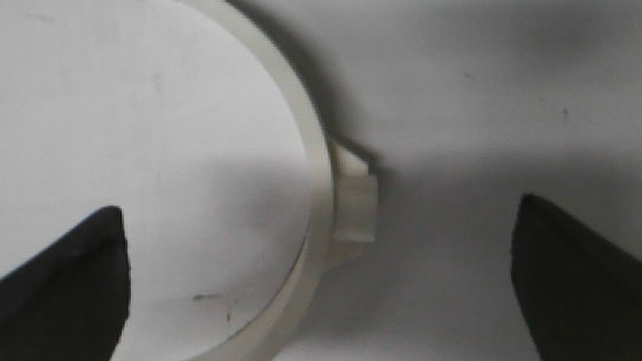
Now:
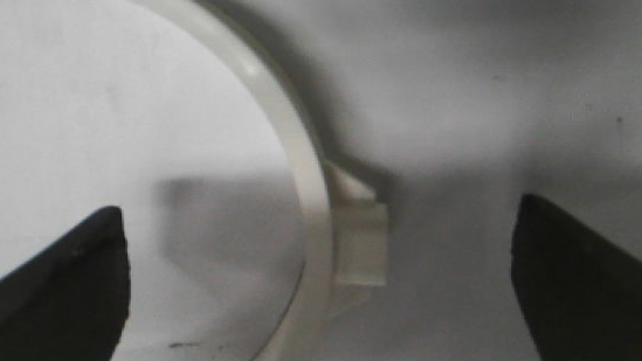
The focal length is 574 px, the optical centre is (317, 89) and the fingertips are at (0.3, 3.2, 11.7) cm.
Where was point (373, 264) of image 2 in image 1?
[365, 223]
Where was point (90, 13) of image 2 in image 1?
[142, 14]
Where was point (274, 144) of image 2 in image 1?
[287, 127]
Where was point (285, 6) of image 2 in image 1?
[300, 12]
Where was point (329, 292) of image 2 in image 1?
[329, 244]
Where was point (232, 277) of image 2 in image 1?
[248, 239]
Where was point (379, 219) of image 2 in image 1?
[370, 186]
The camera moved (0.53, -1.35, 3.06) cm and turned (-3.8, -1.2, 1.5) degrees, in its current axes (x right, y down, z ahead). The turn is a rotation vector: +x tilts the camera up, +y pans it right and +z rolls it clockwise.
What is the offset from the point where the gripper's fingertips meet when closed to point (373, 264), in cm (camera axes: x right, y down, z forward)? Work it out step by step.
In image 1: (365, 223)
Lens distortion: small
Without the rotation = (365, 223) rotated by (3.8, 1.2, -1.5) degrees = (379, 182)
Disparity in y = 182 - 264 = -82 px
Pixels from centre = 182 - 89 = 93 px
Depth = (focal length × move down - pixels from centre × move ahead) / disparity = (574 × (-1.35) - 93 × 3.06) / (-82) = (-774.9 - 284.58) / (-82) = -1059.48 / (-82) = 12.9 cm
Right of the camera = (x - centre x) × depth / focal length = (373 - 317) × 12.9 / 574 = 1.3 cm
Down from the camera = (y - centre y) × depth / focal length = (264 - 89) × 12.9 / 574 = 3.9 cm
From the fingertips = (right, down, depth) - fingertips = (1.3, 3.9, 12.9) - (0.3, 3.2, 11.7) = (1.0, 0.7, 1.2) cm
Would closing now pinch that exact spot? maybe
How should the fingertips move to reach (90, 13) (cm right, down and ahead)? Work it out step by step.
In image 1: (142, 14)
Lens distortion: small
Without the rotation = (142, 14) rotated by (3.8, 1.2, -1.5) degrees = (151, -20)
Disparity in x = 151 - 90 = 61 px
Pixels from centre = 151 - 317 = -166 px
Depth = (focal length × move right - pixels from centre × move ahead) / disparity = (574 × 0.53 - (-166) × 3.06) / 61 = (304.22 - (-507.96)) / 61 = 812.18 / 61 = 13.3 cm
Right of the camera = (x - centre x) × depth / focal length = (90 - 317) × 13.3 / 574 = -5.3 cm
Down from the camera = (y - centre y) × depth / focal length = (13 - 89) × 13.3 / 574 = -1.8 cm
From the fingertips = (right, down, depth) - fingertips = (-5.3, -1.8, 13.3) - (0.3, 3.2, 11.7) = (-5.6, -5.0, 1.6) cm
Would closing now pinch that exact spot? no
